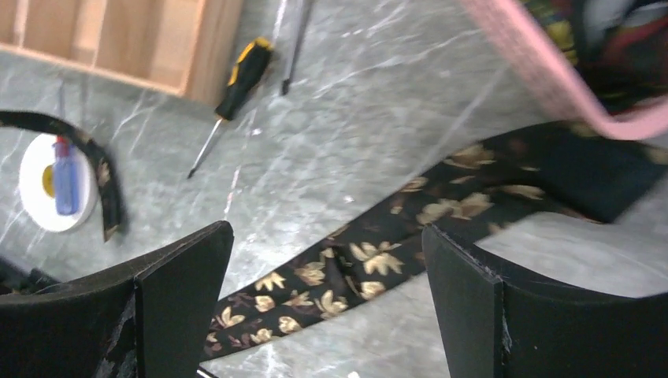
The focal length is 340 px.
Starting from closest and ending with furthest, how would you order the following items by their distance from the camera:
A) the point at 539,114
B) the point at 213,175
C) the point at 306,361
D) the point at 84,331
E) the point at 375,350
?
the point at 84,331
the point at 539,114
the point at 375,350
the point at 306,361
the point at 213,175

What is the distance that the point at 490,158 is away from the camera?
25.4 cm

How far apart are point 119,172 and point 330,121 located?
259 millimetres

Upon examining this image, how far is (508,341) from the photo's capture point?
7.4cm

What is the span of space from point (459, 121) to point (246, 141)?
197 millimetres

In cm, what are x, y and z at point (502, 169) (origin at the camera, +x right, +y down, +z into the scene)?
(12.0, -1.3, 25.1)

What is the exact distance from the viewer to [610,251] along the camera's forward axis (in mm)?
244

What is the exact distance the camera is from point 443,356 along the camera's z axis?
28.2cm

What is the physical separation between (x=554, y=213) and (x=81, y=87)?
50.9cm

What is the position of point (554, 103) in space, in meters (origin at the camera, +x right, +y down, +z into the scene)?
(0.146, -0.057, 0.230)

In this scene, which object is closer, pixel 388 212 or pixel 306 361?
pixel 388 212

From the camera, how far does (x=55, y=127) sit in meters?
0.38

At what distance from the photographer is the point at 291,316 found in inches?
12.65

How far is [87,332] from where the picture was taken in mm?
65

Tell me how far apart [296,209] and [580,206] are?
22.4cm

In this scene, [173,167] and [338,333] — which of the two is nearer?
[338,333]

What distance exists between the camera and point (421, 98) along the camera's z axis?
281mm
